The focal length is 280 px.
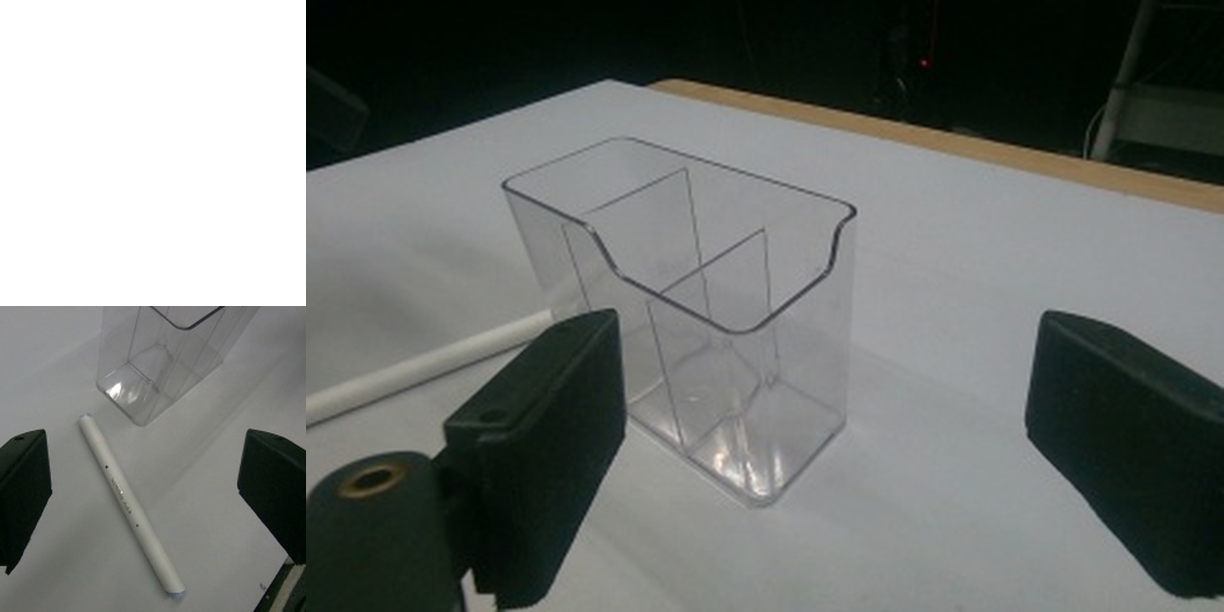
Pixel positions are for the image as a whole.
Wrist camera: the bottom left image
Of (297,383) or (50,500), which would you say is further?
(297,383)

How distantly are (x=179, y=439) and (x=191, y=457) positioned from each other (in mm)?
19

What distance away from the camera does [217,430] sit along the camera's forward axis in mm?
252

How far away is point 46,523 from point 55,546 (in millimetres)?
17

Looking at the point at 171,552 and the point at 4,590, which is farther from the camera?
the point at 171,552

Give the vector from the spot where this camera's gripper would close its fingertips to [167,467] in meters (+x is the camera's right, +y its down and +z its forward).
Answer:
(0.012, 0.005, 0.114)

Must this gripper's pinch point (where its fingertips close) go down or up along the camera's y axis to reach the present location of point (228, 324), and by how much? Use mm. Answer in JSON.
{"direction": "up", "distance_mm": 96}

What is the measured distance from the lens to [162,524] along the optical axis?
20.6 centimetres

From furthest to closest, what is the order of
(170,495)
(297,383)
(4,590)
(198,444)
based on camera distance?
(297,383), (198,444), (170,495), (4,590)

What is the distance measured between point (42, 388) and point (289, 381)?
24.6 centimetres

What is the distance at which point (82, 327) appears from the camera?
0.266 metres

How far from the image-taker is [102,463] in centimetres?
20.4

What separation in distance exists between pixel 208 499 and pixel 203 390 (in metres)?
0.106

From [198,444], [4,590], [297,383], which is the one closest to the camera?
[4,590]

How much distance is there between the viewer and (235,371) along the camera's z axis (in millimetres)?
288

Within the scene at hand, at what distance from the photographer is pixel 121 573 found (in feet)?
0.609

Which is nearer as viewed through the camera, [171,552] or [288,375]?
[171,552]

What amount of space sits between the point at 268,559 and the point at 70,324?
0.270 m

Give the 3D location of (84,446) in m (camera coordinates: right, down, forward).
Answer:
(-0.054, -0.010, 0.216)

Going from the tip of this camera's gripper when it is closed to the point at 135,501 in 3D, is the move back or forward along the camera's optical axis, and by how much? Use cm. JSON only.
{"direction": "forward", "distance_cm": 8.6}

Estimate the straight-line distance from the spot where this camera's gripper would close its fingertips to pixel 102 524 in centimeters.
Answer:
10.1

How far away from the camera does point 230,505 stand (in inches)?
8.89

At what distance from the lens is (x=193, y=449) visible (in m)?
0.239

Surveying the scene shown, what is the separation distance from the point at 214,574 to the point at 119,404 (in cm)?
15.1

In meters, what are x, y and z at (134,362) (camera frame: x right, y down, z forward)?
(-0.013, -0.066, 0.189)

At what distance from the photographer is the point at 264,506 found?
0.099m

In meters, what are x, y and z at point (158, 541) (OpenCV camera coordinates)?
(0.004, 0.057, 0.192)
